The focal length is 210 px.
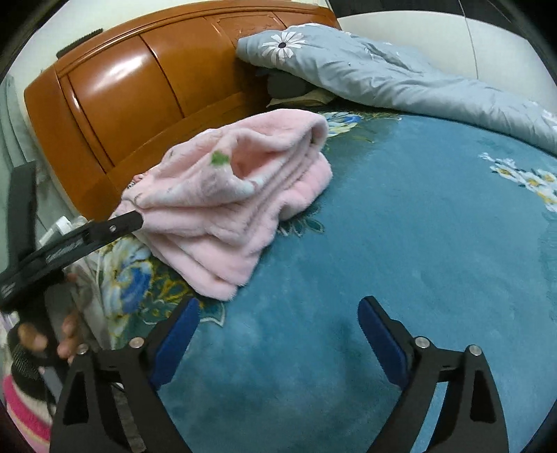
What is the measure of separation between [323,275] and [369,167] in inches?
7.09

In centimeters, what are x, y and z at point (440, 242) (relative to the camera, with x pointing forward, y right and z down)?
(14.4, 14.0, 0.3)

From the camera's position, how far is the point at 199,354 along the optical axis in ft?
0.457

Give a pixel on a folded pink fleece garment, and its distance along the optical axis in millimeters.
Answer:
(240, 195), 138 millimeters

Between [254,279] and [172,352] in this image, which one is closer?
[172,352]

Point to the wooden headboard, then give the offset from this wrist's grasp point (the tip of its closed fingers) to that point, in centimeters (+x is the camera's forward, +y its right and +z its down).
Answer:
(138, 87), offset (26.6, -39.9, -47.0)

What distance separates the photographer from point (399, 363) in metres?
0.059

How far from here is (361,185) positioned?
232mm

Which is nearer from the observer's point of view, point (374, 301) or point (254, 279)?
point (374, 301)

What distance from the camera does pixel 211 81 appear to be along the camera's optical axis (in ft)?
1.779

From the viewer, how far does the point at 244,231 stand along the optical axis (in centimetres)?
15.6

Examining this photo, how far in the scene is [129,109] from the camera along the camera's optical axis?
0.407 meters

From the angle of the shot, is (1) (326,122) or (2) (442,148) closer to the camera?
(1) (326,122)

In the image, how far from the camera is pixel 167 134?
52.9cm

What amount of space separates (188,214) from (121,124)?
53.6cm

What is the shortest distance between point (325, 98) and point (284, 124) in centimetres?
52.7

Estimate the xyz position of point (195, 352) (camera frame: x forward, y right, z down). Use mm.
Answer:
(141, -64, 89)

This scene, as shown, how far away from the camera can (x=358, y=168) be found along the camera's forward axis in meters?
0.262

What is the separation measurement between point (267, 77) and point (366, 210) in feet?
2.579
